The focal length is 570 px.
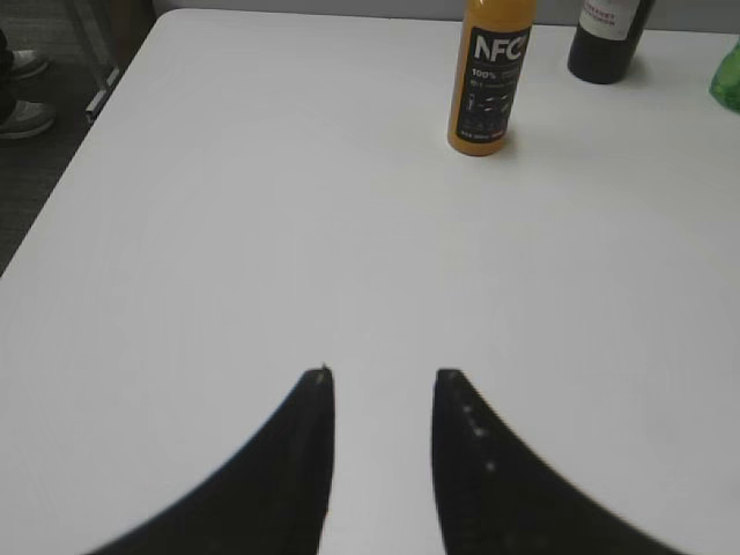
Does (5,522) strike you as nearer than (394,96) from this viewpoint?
Yes

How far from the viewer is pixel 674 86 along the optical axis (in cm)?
58.1

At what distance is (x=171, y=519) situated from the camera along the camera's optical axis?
68 mm

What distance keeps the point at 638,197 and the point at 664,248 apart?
57 mm

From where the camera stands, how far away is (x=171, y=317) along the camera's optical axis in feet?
1.35

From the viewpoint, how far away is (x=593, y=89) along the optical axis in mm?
581

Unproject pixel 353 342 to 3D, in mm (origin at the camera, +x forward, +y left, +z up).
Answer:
(396, 14, -57)

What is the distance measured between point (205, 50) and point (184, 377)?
1.373 feet

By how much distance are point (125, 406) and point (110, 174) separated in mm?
239

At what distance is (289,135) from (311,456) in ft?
1.59

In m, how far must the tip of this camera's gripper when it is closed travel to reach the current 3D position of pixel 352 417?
0.25

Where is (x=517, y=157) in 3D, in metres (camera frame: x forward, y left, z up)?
(0.517, -0.131, 0.094)

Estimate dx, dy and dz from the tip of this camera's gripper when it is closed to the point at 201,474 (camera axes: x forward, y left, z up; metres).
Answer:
(0.220, 0.104, -0.094)

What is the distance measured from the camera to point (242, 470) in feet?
0.26

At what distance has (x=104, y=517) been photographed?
0.33 m

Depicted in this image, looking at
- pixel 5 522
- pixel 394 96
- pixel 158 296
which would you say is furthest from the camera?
pixel 394 96

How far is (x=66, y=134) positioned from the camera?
1.71 metres

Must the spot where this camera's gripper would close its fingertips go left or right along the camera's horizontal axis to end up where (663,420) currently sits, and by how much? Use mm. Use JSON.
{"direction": "right", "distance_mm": 178}

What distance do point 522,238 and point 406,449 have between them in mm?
197

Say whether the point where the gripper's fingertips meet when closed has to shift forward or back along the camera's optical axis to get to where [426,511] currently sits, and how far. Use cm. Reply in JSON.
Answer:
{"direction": "forward", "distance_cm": 20.4}

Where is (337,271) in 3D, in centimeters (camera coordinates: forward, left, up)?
(43.7, 2.8, -0.8)

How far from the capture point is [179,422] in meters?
0.36

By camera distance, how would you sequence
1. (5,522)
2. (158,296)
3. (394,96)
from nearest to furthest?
(5,522) < (158,296) < (394,96)

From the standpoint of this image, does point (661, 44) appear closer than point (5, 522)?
No

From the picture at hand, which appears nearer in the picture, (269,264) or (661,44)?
(269,264)

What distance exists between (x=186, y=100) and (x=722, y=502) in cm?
55.9

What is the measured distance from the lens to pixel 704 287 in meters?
0.42
